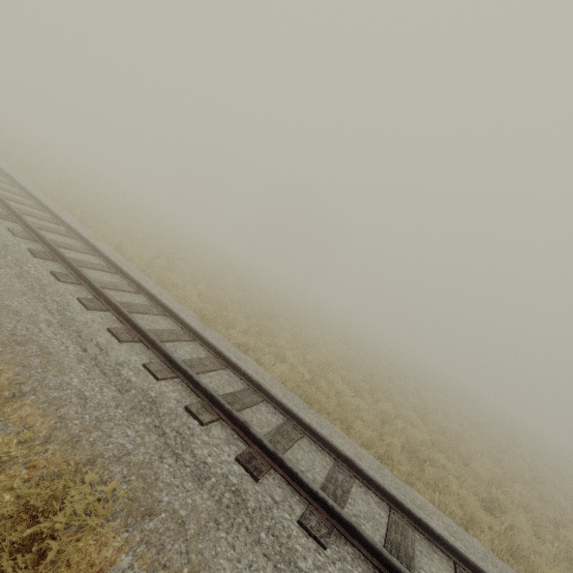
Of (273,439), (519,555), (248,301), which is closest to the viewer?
(273,439)

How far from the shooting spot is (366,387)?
12490mm

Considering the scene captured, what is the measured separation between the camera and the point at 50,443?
3.42m

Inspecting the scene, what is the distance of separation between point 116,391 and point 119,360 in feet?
2.08

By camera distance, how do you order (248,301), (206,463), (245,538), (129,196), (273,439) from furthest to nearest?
(129,196) > (248,301) > (273,439) > (206,463) > (245,538)

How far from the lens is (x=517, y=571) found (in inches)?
253

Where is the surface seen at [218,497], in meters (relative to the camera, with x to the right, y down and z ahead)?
(-0.81, 2.50, 3.78)

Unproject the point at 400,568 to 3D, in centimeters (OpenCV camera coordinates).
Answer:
(136, 336, 379)

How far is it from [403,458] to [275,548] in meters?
5.63

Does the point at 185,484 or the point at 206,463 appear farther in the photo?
the point at 206,463

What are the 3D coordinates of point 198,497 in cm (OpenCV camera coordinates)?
(-100, 243, 365)

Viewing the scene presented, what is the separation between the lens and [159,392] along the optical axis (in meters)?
4.78

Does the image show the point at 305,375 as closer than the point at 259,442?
No

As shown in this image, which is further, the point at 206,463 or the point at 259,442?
the point at 259,442

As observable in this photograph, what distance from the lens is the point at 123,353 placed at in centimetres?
519

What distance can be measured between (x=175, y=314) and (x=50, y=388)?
366cm

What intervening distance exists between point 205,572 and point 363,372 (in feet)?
43.6

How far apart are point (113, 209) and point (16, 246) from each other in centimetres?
1514

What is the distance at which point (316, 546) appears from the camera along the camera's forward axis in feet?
12.2

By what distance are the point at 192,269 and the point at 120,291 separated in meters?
9.23

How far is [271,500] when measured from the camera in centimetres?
399

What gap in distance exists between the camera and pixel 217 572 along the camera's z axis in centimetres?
301
